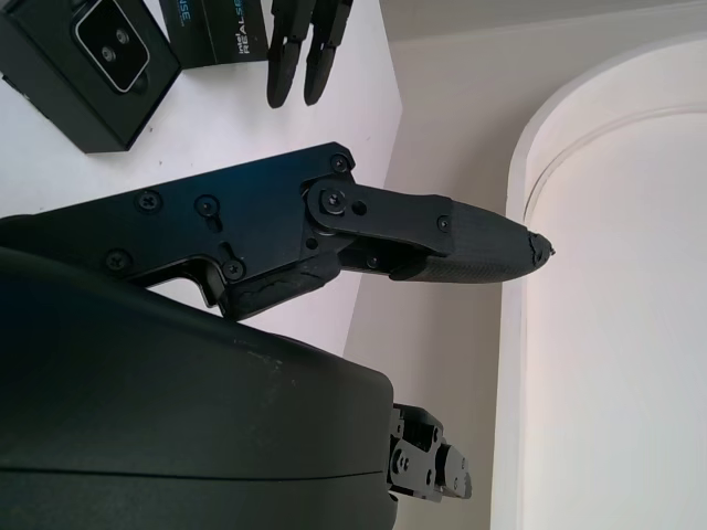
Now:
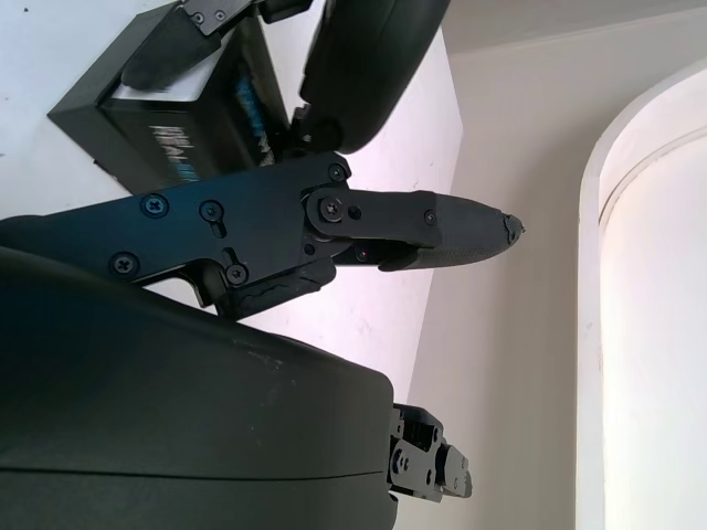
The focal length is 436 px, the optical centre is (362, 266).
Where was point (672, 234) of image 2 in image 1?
[589, 214]
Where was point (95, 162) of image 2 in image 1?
[5, 78]
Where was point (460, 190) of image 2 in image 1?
[398, 171]
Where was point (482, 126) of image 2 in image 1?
[423, 110]
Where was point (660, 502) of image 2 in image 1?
[567, 451]
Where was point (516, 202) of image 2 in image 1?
[452, 182]
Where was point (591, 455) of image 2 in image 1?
[509, 409]
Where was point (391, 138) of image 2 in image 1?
[328, 108]
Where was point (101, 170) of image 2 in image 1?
[11, 88]
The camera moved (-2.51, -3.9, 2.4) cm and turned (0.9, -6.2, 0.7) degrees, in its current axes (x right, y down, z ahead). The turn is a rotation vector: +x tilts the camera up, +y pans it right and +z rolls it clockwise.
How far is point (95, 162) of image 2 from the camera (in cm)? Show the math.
Match in image 1: (5, 78)
Lens distortion: small
Without the rotation = (5, 78) rotated by (-0.9, 6.2, -0.7) degrees = (78, 104)
Parallax in y = 104 − 162 = -58 px
Pixels from centre = 104 − 266 = -162 px
Depth = (focal length × move down − pixels from centre × move ahead) / parallax = (436 × (-3.9) − (-162) × 2.4) / (-58) = (-1700.4 − (-388.8)) / (-58) = -1311.6 / (-58) = 22.6 cm
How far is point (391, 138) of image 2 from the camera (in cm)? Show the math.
Match in image 1: (328, 108)
Lens distortion: small
Without the rotation = (328, 108) rotated by (-0.9, 6.2, -0.7) degrees = (373, 116)
Parallax in y = 116 − 138 = -22 px
Pixels from centre = 116 − 266 = -150 px
Depth = (focal length × move down − pixels from centre × move ahead) / parallax = (436 × (-3.9) − (-150) × 2.4) / (-22) = (-1700.4 − (-360)) / (-22) = -1340.4 / (-22) = 60.9 cm
